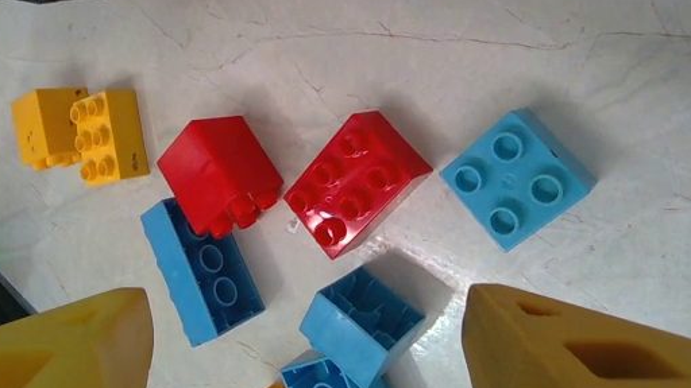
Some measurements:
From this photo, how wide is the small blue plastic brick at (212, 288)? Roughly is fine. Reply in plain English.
36 millimetres or so.

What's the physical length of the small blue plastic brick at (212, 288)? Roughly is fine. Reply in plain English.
Probably 62 millimetres.

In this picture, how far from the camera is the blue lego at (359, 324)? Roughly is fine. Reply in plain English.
Depth: 196 millimetres.

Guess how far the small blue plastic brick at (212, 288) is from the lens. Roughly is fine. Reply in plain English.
The camera is 235 millimetres from the small blue plastic brick at (212, 288).

